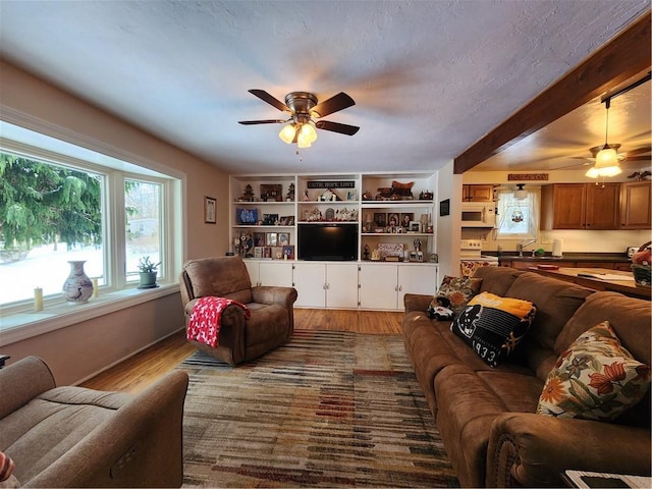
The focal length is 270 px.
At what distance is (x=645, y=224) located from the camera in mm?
4215

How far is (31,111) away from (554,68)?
336 centimetres

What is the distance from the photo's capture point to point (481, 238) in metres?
4.75

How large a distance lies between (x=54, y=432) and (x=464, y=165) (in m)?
4.01

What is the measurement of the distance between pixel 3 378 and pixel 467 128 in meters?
3.52

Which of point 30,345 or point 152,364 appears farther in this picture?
point 152,364

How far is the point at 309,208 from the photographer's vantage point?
15.6 feet

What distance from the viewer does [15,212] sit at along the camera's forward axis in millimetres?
1973

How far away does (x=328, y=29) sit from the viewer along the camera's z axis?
52.4 inches

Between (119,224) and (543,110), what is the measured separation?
12.8ft

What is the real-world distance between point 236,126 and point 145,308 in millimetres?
2103

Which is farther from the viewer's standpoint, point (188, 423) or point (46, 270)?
point (46, 270)

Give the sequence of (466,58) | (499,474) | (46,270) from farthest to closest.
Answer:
1. (46,270)
2. (466,58)
3. (499,474)

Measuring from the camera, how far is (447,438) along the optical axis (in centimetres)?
128

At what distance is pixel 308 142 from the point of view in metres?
2.01

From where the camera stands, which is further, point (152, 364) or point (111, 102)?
point (152, 364)

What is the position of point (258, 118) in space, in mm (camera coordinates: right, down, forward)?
(-603, -1121, 2365)

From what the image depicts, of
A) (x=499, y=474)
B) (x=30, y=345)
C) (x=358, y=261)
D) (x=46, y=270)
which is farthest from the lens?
(x=358, y=261)

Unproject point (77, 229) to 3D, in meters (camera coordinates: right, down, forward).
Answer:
(-2.26, -0.13, 2.42)

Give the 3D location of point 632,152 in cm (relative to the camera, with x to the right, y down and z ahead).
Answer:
(391, -118, 339)

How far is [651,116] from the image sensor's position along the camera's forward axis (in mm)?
2443

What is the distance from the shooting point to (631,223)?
4.30 meters

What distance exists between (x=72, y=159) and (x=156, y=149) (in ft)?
2.35
